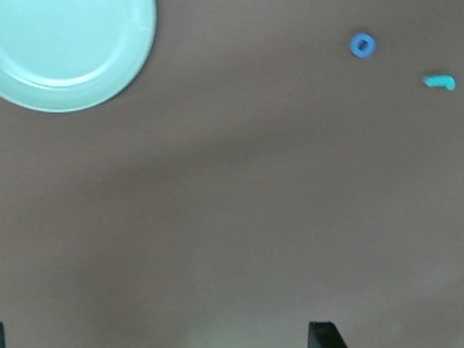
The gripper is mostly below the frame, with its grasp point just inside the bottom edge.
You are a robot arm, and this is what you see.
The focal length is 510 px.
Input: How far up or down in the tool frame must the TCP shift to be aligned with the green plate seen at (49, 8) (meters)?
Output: 0.161 meters up
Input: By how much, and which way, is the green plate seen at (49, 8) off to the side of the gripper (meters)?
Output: 0.130 meters left
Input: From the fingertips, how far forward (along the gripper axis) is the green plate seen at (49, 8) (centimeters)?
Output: approximately 35.9 centimeters
